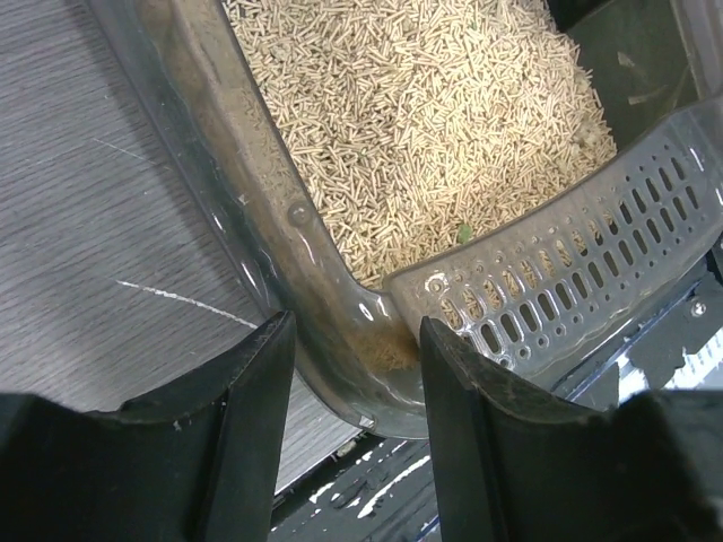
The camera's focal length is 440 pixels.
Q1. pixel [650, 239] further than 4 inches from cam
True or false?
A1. true

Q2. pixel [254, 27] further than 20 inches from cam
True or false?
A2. false

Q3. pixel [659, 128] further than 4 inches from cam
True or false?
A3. true

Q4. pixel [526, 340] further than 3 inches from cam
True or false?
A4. true

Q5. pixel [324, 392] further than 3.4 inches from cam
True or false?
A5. true

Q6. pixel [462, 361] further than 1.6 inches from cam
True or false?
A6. true

